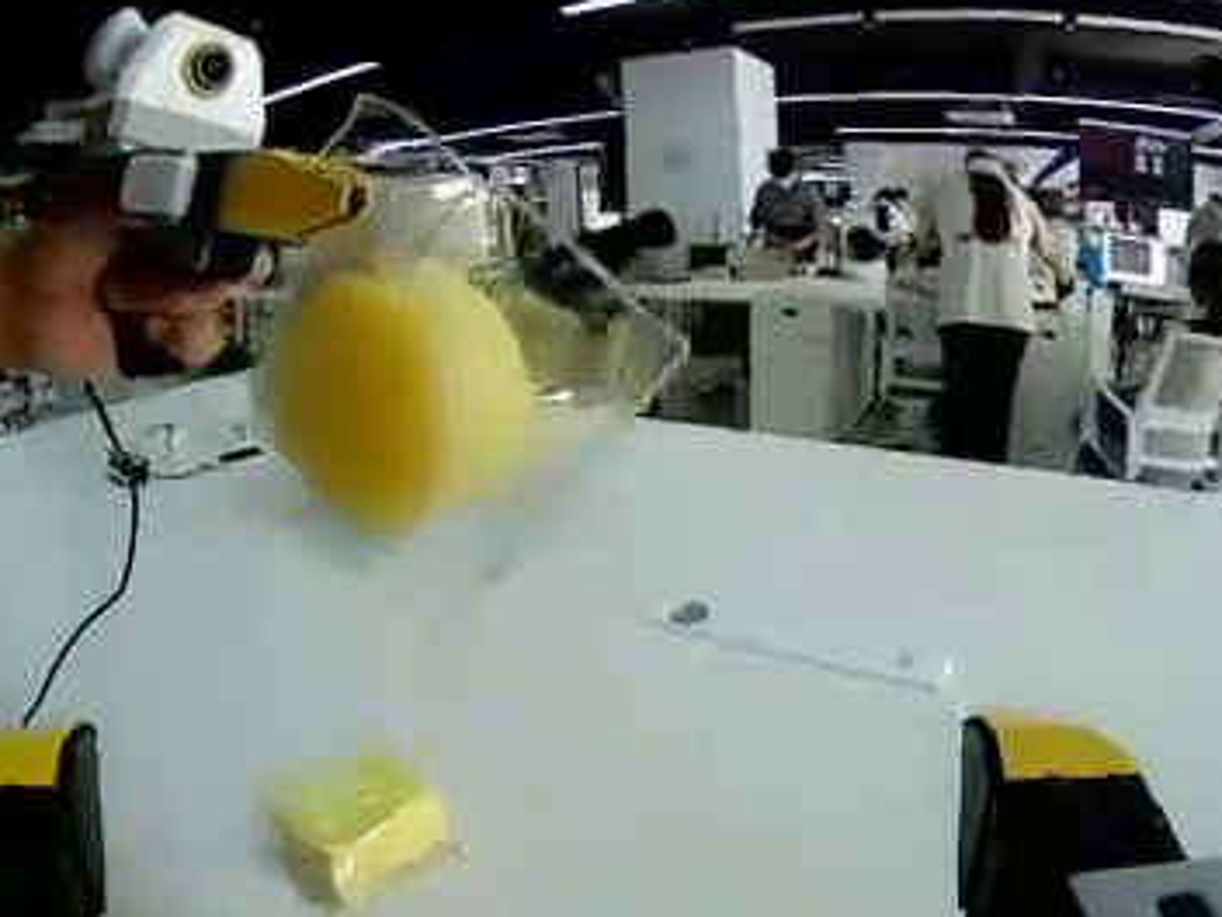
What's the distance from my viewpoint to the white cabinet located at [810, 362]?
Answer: 310.7 centimetres
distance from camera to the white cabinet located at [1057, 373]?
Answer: 239.0 centimetres
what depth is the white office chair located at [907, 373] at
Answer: 297.1 centimetres
